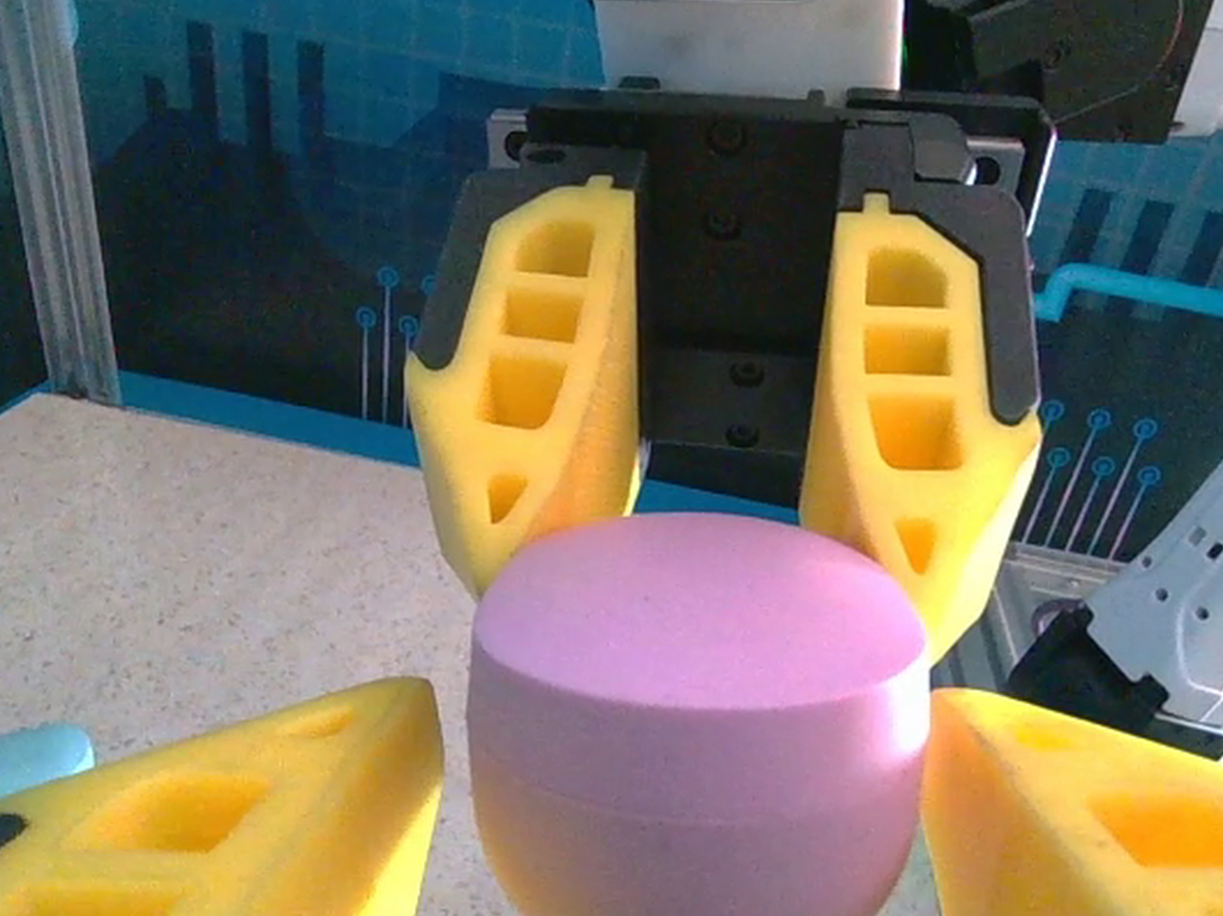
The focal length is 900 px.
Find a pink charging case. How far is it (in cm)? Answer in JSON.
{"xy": [700, 693], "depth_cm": 6.4}
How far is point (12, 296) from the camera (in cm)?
70.7
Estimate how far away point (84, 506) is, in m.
0.613
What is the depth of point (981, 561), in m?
0.102
